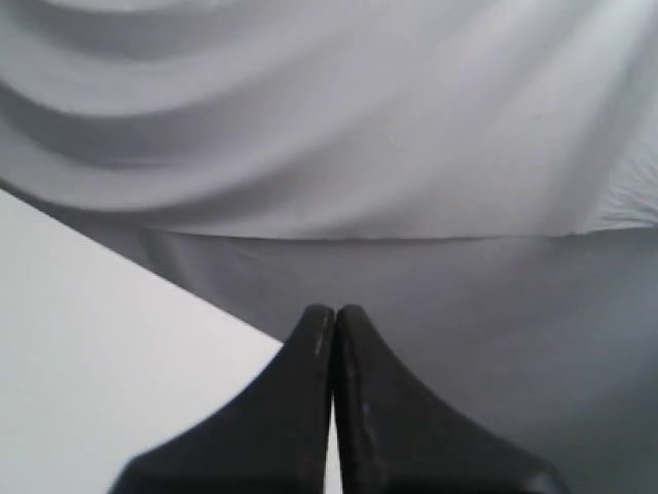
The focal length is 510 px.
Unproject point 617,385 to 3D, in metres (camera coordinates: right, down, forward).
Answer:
(0.594, 0.327, 1.052)

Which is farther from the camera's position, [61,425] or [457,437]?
[61,425]

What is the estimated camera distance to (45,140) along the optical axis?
1.495 metres

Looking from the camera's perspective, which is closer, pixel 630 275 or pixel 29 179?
pixel 630 275

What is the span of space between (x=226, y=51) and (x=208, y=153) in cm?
26.0

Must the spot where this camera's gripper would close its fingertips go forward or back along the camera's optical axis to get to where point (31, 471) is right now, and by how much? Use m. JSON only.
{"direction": "forward", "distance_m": 0.338}

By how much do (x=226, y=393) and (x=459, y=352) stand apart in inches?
29.04

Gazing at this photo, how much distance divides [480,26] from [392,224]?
452 millimetres

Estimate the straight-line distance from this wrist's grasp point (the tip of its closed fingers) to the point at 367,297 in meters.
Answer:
1.167

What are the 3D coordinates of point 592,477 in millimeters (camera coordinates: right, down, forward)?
(561, 532, 1085)

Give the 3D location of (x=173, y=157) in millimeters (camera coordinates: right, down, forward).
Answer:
(-414, -183, 1358)

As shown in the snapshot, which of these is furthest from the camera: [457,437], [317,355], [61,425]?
[61,425]

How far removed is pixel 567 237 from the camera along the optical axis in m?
1.030

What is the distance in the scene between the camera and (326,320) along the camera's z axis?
106mm

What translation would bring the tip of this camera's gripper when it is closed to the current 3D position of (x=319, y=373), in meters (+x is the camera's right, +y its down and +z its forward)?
(-0.003, -0.009, -0.035)

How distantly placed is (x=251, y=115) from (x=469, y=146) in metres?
0.523

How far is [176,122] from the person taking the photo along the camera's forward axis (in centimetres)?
131.5

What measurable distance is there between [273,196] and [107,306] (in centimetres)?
63.4

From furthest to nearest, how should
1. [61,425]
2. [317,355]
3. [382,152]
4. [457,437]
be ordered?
1. [382,152]
2. [61,425]
3. [317,355]
4. [457,437]

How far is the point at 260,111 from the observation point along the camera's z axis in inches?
47.99

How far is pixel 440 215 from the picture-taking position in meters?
1.120

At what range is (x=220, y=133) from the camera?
1282 millimetres

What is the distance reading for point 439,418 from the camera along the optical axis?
0.070m

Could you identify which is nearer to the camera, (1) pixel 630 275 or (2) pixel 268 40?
(1) pixel 630 275

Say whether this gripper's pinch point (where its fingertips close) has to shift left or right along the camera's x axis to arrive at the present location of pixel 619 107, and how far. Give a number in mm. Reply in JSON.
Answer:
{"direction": "right", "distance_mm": 516}

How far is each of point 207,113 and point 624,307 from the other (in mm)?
1028

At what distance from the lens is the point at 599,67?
912mm
